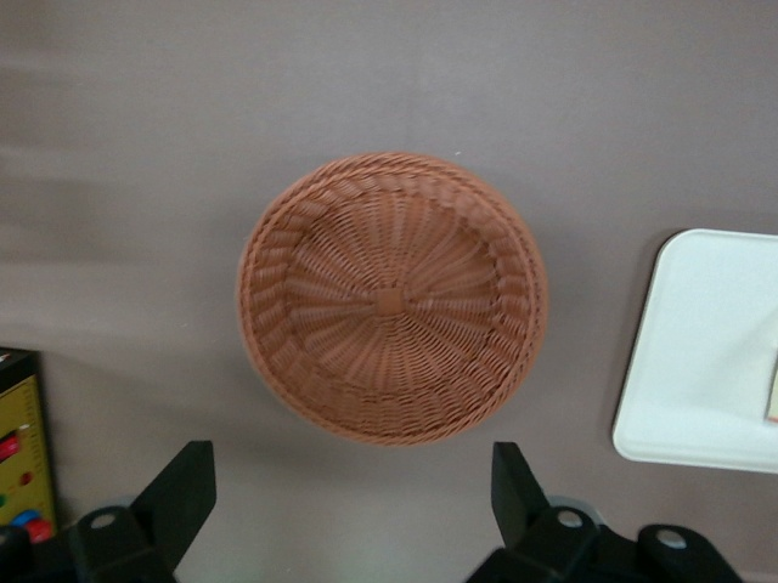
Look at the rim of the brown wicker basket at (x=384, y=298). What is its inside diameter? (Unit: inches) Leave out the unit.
10.8

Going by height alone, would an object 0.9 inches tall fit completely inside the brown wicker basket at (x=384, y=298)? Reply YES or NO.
YES

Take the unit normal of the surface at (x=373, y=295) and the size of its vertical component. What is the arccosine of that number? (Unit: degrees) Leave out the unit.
1

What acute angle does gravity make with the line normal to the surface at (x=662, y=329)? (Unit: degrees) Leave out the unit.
0

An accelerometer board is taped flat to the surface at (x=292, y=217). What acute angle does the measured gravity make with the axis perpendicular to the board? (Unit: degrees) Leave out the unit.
59

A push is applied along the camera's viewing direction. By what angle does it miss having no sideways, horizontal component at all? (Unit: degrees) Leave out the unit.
17

